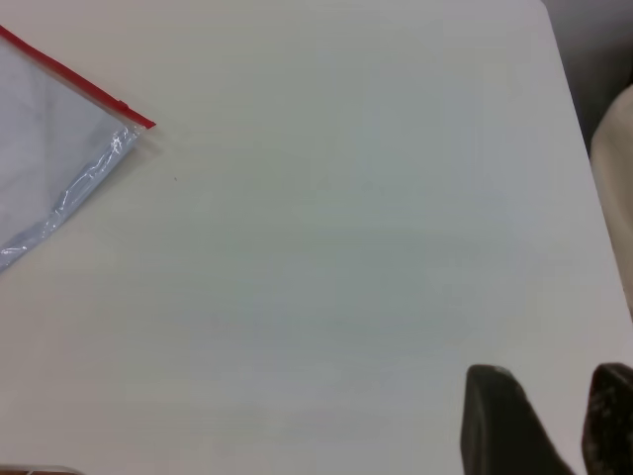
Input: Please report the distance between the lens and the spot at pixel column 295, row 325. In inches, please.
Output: 19.7in.
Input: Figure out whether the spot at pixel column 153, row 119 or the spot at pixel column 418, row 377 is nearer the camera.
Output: The spot at pixel column 418, row 377.
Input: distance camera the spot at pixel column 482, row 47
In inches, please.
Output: 26.3in.
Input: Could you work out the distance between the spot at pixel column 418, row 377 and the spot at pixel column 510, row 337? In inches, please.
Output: 3.4in.
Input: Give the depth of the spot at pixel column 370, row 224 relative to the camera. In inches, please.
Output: 21.7in.
